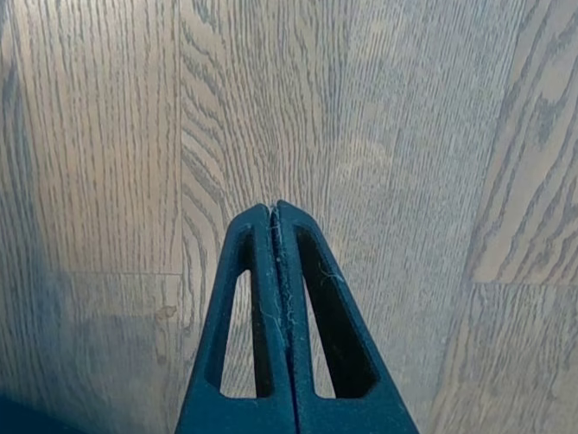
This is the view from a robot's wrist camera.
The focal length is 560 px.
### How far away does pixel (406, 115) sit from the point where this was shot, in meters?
~0.449 m

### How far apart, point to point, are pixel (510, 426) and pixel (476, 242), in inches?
~8.3 in

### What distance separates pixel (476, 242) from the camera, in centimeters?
~49.3 cm

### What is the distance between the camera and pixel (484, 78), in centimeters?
~44.4 cm

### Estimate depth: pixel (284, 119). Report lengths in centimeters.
~44.3 cm

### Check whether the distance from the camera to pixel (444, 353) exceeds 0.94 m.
no

